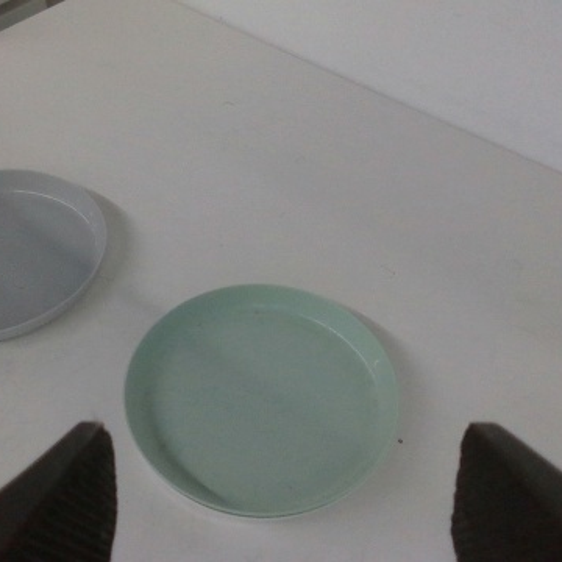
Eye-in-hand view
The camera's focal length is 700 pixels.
- forward gripper travel left to the pale mint green bowl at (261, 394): 334 mm
